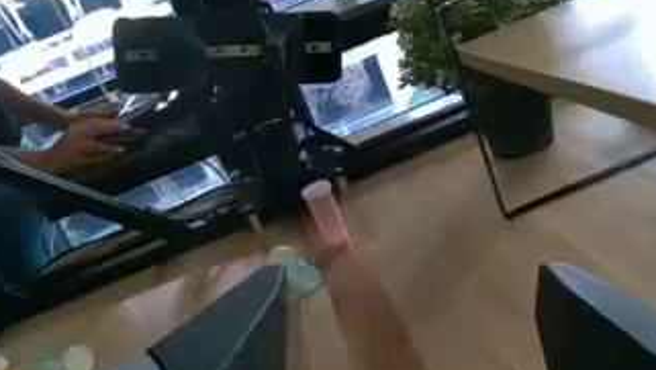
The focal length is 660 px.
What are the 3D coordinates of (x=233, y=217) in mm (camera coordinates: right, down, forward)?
(-106, 37, 765)

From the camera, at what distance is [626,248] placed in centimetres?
43.3

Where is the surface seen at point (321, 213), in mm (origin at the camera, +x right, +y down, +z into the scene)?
(-5, 26, 609)

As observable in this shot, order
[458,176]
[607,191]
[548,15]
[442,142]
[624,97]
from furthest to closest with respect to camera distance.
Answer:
[442,142], [458,176], [607,191], [548,15], [624,97]

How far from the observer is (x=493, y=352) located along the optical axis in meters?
0.388

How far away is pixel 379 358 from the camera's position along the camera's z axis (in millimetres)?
424

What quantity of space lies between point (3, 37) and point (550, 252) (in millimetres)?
3394

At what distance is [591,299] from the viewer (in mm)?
87

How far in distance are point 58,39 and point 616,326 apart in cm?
358.2

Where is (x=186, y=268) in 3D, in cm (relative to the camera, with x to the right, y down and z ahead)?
(-14.8, 8.8, 71.1)

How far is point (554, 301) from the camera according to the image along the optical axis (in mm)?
97

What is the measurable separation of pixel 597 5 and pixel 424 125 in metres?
0.388

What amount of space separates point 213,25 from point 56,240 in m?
0.461

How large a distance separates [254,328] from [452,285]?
405 mm

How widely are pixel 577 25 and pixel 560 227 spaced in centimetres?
15.5

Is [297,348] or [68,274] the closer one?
[297,348]

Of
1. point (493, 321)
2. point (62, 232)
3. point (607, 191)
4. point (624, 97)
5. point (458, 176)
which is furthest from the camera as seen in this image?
point (62, 232)

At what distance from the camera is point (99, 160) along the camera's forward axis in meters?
1.139

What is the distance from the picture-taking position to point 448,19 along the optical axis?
56.3 cm

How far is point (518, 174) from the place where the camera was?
0.600 m

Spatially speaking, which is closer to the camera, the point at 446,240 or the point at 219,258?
the point at 446,240

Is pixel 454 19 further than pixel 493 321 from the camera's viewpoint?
Yes

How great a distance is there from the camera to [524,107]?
0.616 metres
